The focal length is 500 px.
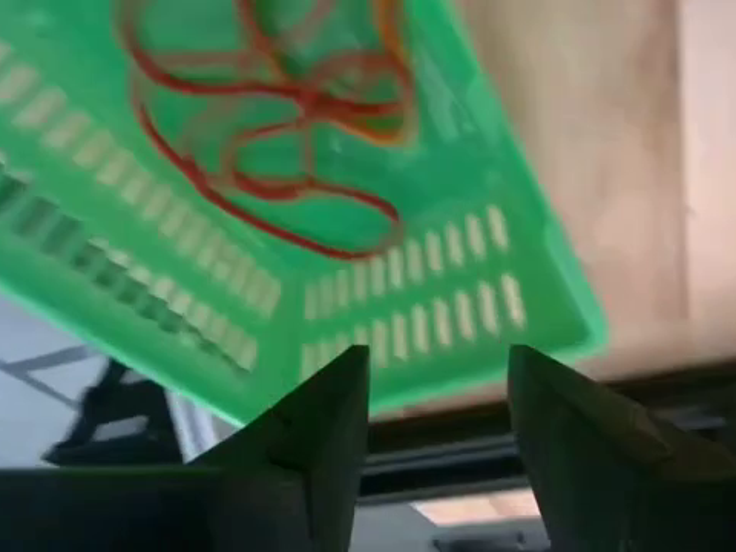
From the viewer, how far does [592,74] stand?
0.119 m

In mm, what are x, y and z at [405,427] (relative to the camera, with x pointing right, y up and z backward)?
(20, -77, -252)

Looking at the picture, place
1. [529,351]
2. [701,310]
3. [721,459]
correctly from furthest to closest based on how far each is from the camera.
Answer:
[701,310], [529,351], [721,459]

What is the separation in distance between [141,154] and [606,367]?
0.626 feet

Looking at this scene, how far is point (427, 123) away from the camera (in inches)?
5.22

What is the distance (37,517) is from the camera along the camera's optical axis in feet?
0.118

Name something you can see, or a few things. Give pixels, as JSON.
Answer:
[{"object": "green basket", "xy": [373, 315]}]

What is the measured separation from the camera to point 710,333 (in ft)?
0.597

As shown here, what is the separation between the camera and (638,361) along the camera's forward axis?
0.199 m

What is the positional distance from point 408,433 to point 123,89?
0.634 feet

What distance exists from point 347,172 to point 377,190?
0.036ft

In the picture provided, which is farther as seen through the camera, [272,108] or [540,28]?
[272,108]

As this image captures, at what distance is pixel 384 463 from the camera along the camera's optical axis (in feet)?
0.857

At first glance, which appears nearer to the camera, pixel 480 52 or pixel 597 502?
pixel 597 502

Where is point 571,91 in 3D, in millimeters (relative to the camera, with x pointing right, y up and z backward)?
(52, 47, -122)

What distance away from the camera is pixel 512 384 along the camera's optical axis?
0.101 metres

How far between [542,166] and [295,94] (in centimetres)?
7.1

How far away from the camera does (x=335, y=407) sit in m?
0.074
